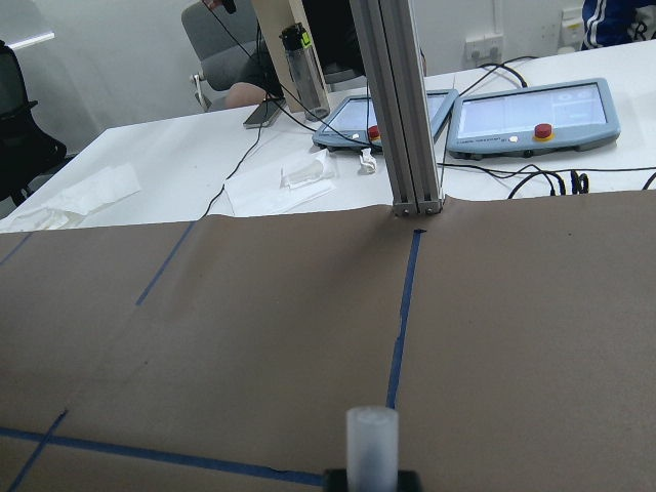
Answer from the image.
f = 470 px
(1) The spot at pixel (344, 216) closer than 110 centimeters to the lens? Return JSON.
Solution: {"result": true}
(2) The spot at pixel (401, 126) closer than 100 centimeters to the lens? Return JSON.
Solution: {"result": true}
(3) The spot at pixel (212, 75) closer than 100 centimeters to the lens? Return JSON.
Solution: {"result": false}
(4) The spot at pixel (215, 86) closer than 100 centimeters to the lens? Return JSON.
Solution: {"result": false}
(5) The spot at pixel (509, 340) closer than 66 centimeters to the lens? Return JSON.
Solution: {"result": true}
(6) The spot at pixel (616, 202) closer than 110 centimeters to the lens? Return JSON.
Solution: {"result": true}
